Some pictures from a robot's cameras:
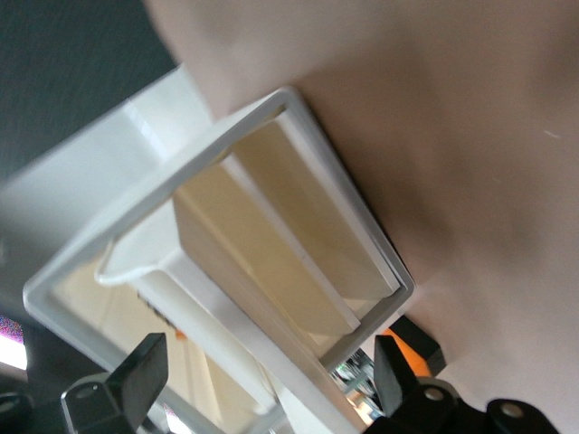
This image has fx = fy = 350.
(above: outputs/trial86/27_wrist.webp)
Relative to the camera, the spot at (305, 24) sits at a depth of 250 mm.
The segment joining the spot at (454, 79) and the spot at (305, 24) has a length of 125 mm.
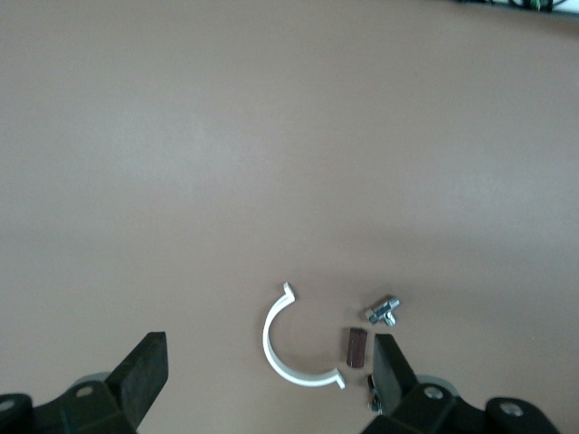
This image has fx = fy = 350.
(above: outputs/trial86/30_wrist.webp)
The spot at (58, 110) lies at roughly 575 mm from the camera.
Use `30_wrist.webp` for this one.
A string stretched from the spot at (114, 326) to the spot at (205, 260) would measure 201 mm.
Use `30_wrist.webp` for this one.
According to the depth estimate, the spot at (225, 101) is 570 mm from the camera.
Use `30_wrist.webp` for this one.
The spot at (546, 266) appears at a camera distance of 585 mm.
